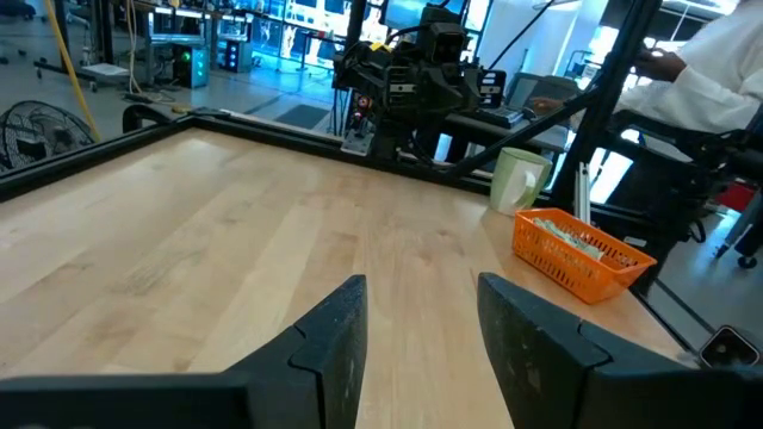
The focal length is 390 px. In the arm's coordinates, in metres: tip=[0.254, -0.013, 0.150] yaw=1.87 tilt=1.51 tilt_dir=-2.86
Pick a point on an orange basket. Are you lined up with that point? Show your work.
Orange basket: at (594, 279)
Going straight down, the gripper lands: below the image
Offset right in the image ≈ 0.267 m
Offset up in the image ≈ 0.285 m
Image right, in the arm's axes = (cos(yaw), sin(yaw)) = (cos(1.87), sin(1.87)) = (-0.295, 0.956)
Image up, in the arm's axes = (-sin(yaw), cos(yaw)) = (-0.956, -0.295)
Move = offset right × image right + offset up × image up = 0.267 × (-0.295, 0.956) + 0.285 × (-0.956, -0.295) = (-0.351, 0.171) m
Goal = tip + move = (0.254, -0.013) + (-0.351, 0.171) = (-0.097, 0.158) m
Length of the move = √((-0.351)² + 0.171²) = 0.390 m
Lined up (within 0.02 m)? 0.390 ≥ 0.02, so no
